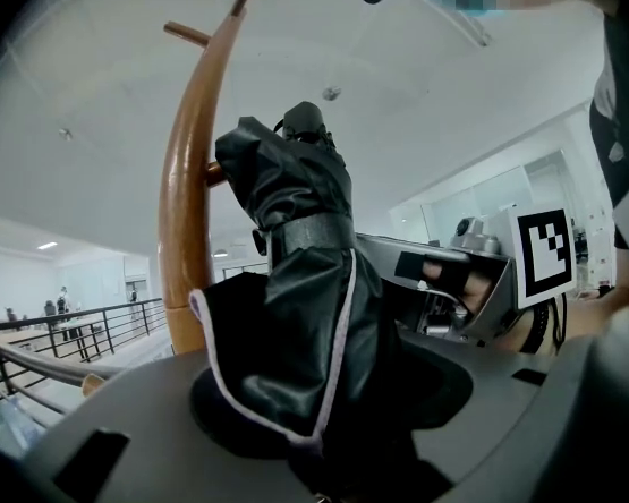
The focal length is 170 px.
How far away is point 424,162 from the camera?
2.365m

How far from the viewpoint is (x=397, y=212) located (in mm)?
3973

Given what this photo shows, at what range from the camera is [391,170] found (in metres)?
3.034

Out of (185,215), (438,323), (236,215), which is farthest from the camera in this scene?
(236,215)

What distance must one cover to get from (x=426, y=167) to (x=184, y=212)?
10.924 feet

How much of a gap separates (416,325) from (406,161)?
344.6 centimetres

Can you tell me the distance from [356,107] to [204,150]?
314.3 cm

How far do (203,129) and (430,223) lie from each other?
474.0 cm

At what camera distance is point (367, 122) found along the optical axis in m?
2.543

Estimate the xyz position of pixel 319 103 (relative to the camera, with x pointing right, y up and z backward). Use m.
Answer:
(0.028, 2.235, -2.080)

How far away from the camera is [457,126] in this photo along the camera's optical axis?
1.590 m

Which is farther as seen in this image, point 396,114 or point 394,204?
point 394,204

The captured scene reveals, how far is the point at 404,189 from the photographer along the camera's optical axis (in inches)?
121.08

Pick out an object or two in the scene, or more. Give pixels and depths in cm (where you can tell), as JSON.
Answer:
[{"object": "pole", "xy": [189, 215], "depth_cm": 9.1}, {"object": "umbrella", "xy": [303, 292]}]

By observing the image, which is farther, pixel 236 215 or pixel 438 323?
pixel 236 215

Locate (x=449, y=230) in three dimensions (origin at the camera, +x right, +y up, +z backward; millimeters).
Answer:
(3307, 499, -3460)

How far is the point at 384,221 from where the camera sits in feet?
13.418

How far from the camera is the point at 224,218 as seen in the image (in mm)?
5196
